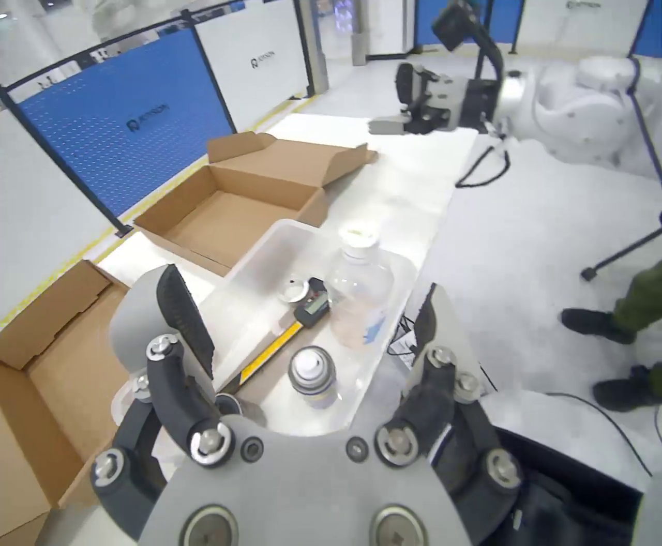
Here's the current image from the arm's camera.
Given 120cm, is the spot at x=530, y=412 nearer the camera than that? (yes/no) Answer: yes
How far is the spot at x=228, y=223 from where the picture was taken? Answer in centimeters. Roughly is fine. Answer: 53cm, roughly.
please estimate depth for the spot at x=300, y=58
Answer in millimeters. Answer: Depth: 3177mm.
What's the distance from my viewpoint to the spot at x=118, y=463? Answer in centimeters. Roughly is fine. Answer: It's about 6cm away.
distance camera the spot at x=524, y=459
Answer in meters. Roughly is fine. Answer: The depth is 0.55m.
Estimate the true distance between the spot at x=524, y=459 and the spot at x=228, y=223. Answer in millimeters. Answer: approx 889mm
